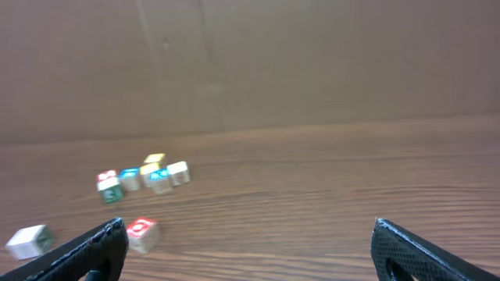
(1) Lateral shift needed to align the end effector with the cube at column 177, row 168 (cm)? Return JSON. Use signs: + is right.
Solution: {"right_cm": -12.7}
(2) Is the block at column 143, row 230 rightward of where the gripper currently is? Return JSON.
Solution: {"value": false}
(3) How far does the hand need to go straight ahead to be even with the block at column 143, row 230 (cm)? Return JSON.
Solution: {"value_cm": 17.1}
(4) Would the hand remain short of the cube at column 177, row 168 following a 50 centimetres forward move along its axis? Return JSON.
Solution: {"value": false}
